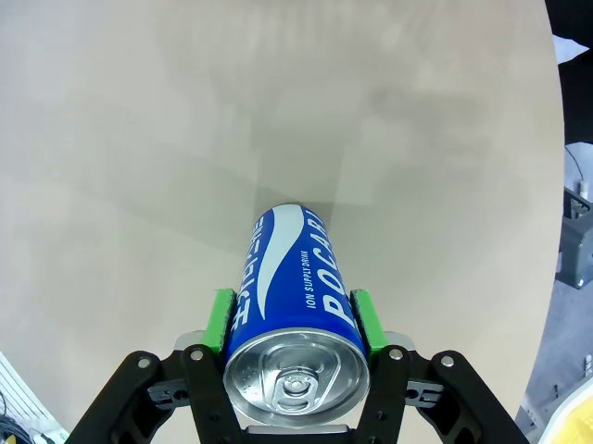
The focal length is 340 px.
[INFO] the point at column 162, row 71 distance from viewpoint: 7.1 in
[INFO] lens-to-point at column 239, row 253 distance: 9.0 in
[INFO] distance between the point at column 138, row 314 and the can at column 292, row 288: 6.9 in
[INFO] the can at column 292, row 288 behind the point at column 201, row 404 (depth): 1.7 in
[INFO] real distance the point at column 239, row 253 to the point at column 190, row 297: 2.0 in
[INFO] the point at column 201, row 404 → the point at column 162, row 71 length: 7.3 in
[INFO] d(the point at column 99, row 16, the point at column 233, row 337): 8.4 in
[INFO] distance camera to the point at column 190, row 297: 9.2 in
